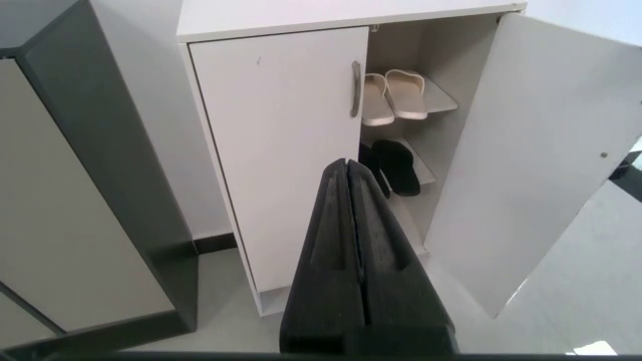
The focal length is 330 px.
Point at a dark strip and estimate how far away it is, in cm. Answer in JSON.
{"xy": [23, 304], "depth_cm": 64.4}
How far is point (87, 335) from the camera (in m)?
0.773
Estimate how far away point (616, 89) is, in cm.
42.4
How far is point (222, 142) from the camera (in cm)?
50.9
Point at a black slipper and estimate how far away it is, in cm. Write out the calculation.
Pixel: (393, 153)
Edges: (384, 173), (412, 160)
Size in the image = √((412 - 384)² + (173 - 160)²) = 31 px
Physical size ≈ 7.7 cm
Depth = focal length × physical size / size in the image = 330 × 7.7 / 31 = 82.0 cm
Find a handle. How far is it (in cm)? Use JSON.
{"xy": [355, 63], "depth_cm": 47.6}
